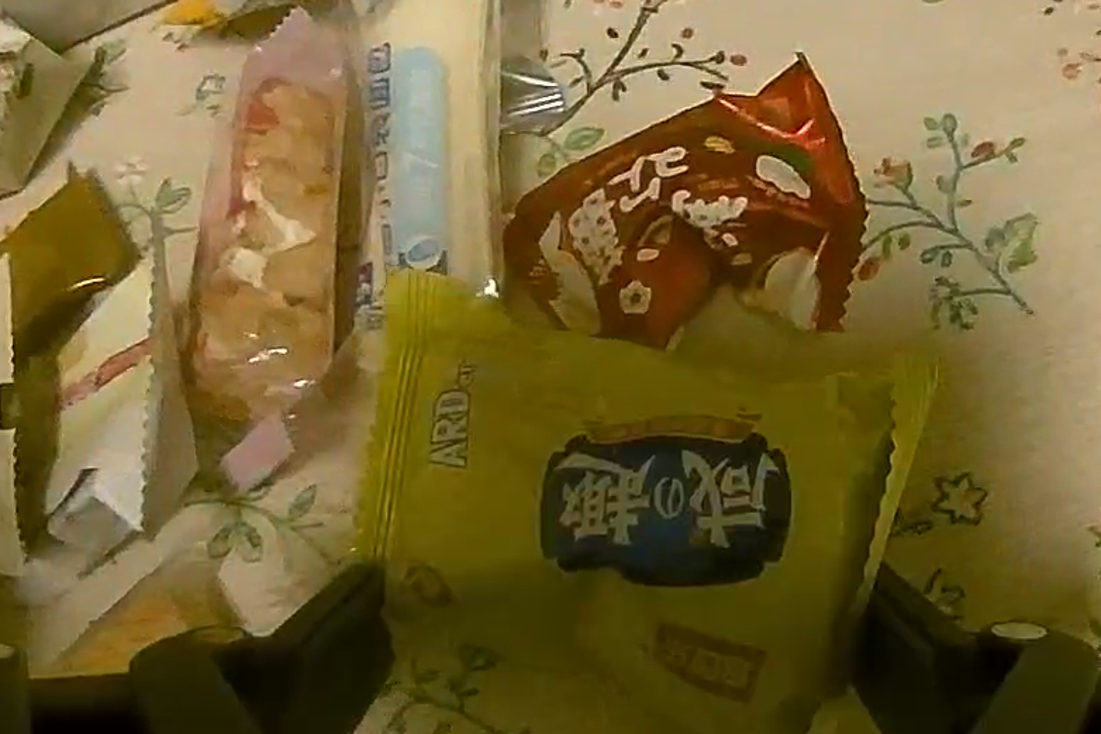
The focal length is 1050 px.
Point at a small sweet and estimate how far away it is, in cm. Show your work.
Pixel: (744, 190)
Edge pixels: (546, 310), (855, 176)
Apparent size = √((855 − 546)² + (310 − 176)²) = 337 px
Physical size ≈ 5.7 cm
Distance from the camera = focal length × physical size / apparent size = 1050 × 5.7 / 337 = 17.8 cm
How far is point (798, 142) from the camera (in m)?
0.172
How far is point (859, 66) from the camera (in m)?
0.215
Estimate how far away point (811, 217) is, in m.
0.169
